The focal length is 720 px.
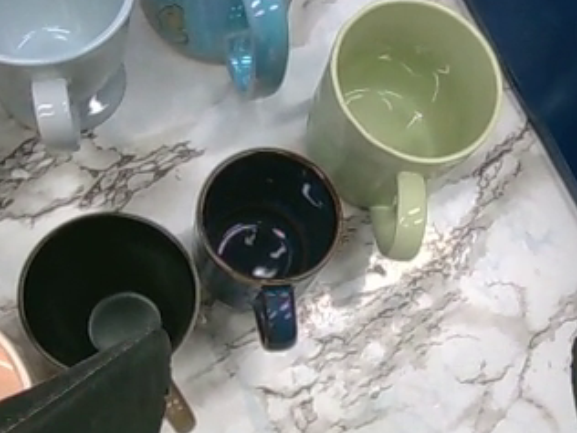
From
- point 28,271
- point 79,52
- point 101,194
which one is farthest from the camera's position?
point 101,194

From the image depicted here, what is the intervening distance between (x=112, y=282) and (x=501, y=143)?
0.803ft

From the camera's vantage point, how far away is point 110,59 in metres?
0.341

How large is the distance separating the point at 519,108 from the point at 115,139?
245mm

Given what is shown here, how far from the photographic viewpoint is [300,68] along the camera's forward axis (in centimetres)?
43.3

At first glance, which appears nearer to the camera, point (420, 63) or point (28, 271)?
point (28, 271)

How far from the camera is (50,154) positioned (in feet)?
1.298

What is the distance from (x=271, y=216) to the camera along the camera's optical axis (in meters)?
0.382

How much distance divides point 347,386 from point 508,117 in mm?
200

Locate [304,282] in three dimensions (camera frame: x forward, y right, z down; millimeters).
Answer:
(318, 8, 29)

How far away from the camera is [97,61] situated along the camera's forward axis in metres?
0.329

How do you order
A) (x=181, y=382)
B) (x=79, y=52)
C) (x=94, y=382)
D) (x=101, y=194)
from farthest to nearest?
1. (x=101, y=194)
2. (x=181, y=382)
3. (x=79, y=52)
4. (x=94, y=382)

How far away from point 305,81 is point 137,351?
314 millimetres

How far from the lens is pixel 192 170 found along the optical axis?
1.327 ft

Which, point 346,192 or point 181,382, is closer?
point 181,382

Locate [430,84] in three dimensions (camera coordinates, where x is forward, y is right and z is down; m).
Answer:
(0.398, 0.080, -0.073)

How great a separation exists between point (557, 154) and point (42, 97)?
29.2 centimetres

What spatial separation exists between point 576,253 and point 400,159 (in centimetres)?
16.5

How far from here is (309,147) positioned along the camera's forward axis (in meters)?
0.405

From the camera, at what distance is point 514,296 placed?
16.09 inches

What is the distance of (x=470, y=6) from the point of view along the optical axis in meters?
0.462

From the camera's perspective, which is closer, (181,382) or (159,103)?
(181,382)

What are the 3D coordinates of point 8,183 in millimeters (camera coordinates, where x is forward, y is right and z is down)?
(388, -140, -16)
